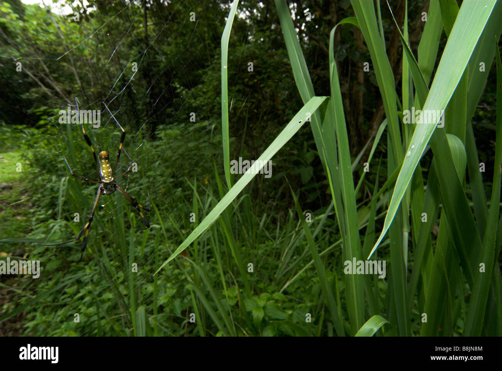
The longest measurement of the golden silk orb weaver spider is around 0.105 m.
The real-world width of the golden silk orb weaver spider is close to 0.051 m.
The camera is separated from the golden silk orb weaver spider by 0.212 m.
